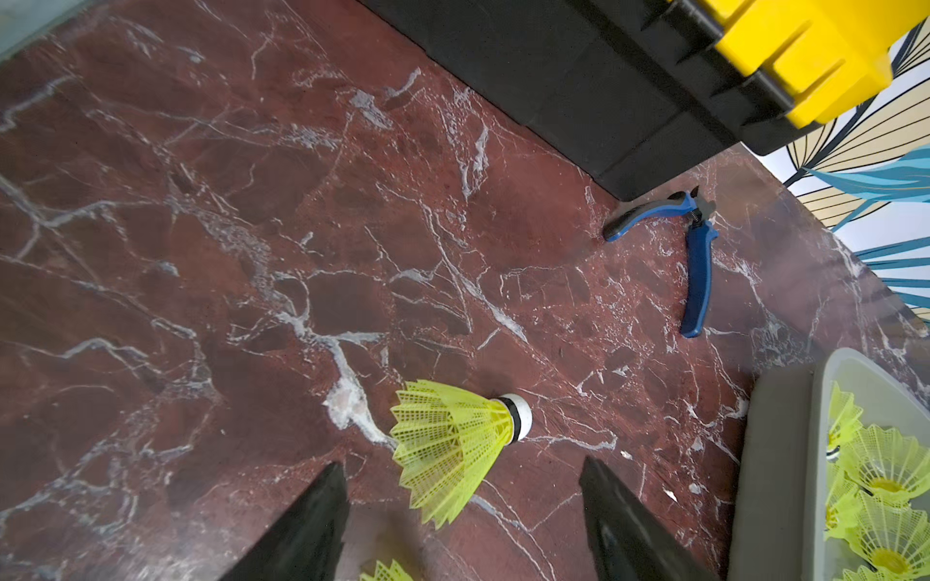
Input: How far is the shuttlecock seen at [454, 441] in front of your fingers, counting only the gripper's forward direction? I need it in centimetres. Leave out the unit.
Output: 6.0
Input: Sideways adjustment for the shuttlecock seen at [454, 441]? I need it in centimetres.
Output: 0.5 to the left
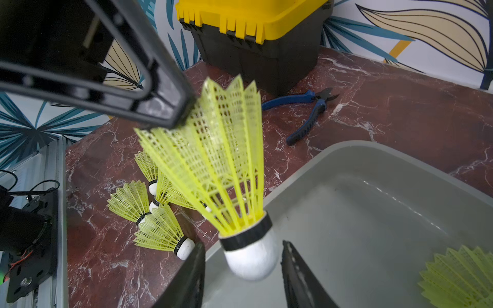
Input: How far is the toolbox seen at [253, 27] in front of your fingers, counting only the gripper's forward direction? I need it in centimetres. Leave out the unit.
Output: 27.9
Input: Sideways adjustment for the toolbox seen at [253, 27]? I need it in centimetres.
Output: 1.5 to the right
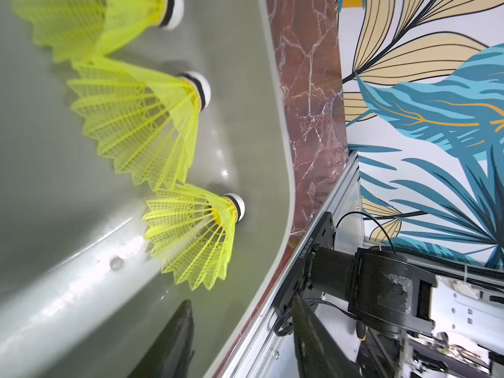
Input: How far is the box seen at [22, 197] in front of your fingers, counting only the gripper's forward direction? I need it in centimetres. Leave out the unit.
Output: 2.6
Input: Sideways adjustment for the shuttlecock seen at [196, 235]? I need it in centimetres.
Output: 3.7 to the left
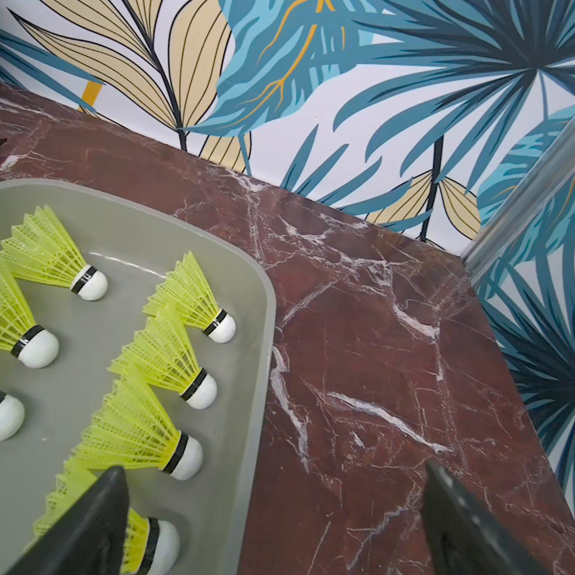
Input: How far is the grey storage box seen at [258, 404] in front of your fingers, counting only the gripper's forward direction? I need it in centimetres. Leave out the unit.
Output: 12.3
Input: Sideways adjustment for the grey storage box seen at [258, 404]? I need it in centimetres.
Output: 1.3 to the left
